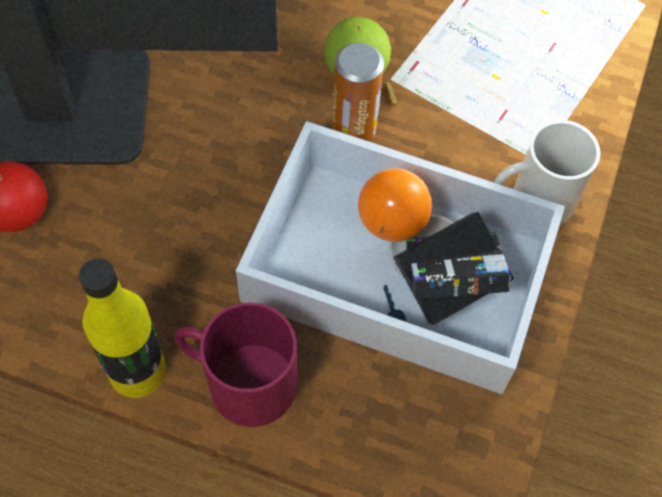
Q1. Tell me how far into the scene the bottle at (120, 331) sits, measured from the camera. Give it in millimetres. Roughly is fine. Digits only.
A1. 900

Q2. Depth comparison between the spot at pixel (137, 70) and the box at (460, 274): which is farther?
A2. spot at pixel (137, 70)

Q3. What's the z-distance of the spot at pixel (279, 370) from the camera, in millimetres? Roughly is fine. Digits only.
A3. 1047

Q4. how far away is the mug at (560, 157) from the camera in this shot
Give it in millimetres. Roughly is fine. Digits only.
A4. 1137

